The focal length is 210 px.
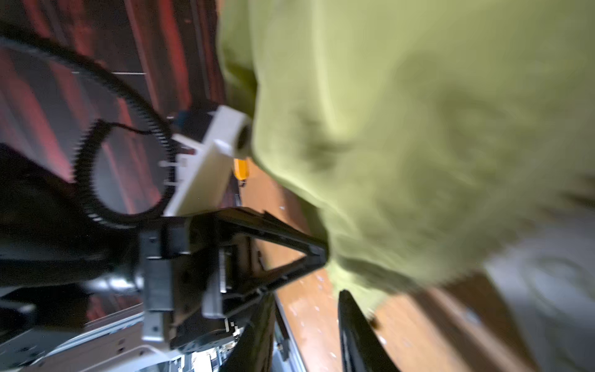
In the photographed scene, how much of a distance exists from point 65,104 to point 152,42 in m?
0.199

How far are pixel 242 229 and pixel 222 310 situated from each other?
0.046m

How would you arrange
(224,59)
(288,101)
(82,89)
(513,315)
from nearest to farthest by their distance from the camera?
(513,315) → (288,101) → (224,59) → (82,89)

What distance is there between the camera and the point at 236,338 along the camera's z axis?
0.257ft

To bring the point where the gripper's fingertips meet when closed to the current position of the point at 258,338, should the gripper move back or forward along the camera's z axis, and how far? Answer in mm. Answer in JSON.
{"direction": "back", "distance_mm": 27}

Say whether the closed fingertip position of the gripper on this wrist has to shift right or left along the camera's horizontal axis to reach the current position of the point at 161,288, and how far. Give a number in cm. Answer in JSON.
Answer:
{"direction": "left", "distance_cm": 7.4}

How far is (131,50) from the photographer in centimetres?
41.6

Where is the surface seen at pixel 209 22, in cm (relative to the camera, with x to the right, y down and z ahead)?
(-20.5, -33.1, 45.3)

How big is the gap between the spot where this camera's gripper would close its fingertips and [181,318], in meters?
0.073

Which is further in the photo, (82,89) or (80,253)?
(82,89)

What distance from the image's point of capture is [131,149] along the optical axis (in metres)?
0.478

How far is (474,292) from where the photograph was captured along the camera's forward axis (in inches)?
2.64

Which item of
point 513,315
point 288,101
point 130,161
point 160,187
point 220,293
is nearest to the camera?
point 513,315

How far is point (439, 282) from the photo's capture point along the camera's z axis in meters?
0.076

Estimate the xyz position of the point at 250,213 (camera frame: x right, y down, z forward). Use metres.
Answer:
(-0.038, 0.020, 0.150)

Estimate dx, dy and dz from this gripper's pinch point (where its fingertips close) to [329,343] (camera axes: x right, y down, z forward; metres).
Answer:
(0.024, 0.082, 0.089)

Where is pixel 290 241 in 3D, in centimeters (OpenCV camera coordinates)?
(-0.8, 3.5, 13.4)

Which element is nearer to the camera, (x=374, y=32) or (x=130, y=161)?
(x=374, y=32)

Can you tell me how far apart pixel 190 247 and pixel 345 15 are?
0.397 feet

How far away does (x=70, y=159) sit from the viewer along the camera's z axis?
1.432 ft

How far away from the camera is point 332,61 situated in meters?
0.072

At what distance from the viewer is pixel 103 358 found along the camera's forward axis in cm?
28.1

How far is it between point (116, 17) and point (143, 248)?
0.504 metres

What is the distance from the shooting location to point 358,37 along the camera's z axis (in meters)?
0.062

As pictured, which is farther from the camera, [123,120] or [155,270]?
[123,120]

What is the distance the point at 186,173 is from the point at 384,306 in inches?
5.93

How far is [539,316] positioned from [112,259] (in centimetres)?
21.0
